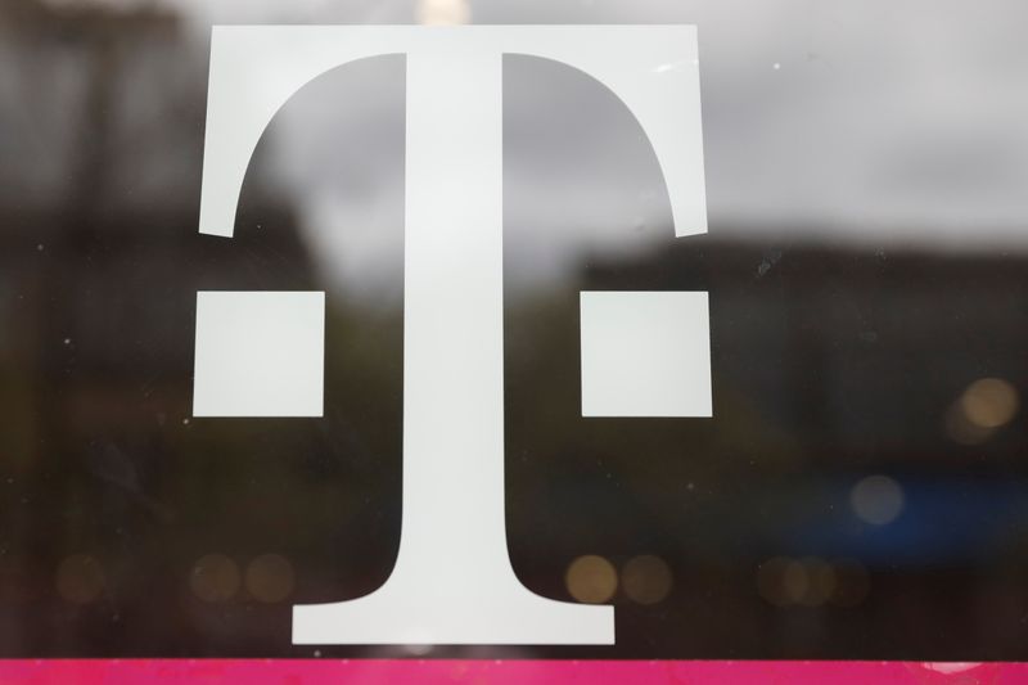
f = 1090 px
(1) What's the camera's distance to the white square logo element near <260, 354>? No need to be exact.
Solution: 518 millimeters, roughly.
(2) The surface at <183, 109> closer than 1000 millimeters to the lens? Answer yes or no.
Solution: Yes
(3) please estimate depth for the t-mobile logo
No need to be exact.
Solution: I'd say 520 millimeters.
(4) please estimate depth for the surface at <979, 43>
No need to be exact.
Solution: Approximately 532 millimeters.
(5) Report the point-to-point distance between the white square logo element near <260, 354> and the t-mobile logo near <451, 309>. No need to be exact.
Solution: The distance is about 94 millimeters.
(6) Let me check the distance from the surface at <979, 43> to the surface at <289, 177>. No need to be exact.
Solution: 344 millimeters
